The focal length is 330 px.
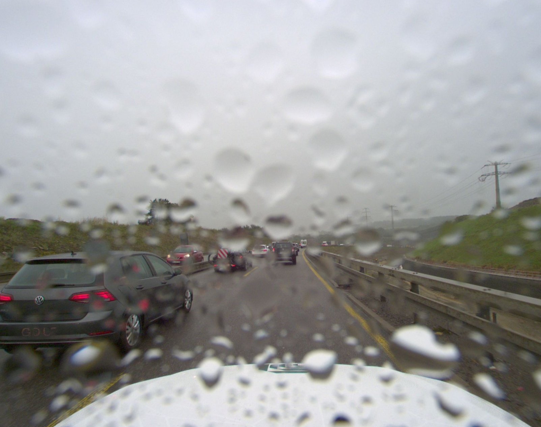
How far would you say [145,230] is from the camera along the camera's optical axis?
5821 centimetres

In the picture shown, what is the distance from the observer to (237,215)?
17.0m

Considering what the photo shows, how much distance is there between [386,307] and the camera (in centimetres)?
672

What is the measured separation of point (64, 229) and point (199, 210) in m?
26.4

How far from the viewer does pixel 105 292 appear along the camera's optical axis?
398cm

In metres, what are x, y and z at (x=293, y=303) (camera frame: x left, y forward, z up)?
(-0.59, 8.04, -2.24)

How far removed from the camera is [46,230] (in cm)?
3292

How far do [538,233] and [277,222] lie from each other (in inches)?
3196

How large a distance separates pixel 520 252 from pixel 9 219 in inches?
3565

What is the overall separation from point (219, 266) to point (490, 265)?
8083 centimetres

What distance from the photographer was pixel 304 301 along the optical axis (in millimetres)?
8211

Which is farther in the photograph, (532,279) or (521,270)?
(521,270)

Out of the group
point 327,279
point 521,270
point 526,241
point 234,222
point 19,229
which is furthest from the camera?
point 526,241

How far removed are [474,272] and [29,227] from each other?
8636cm

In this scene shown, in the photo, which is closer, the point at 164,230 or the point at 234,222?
the point at 234,222

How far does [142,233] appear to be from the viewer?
54730mm

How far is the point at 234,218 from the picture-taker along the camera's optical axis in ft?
55.6

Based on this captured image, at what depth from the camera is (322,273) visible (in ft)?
50.2

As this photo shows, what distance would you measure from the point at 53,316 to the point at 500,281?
79.8m

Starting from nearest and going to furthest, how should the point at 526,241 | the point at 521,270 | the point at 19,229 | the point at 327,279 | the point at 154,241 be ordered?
the point at 327,279, the point at 19,229, the point at 154,241, the point at 521,270, the point at 526,241

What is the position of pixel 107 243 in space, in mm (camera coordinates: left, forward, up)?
(19030, 38756, -3540)

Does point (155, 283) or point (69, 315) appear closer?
point (69, 315)

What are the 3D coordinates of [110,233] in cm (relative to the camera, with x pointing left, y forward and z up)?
(2110, 4402, -267)
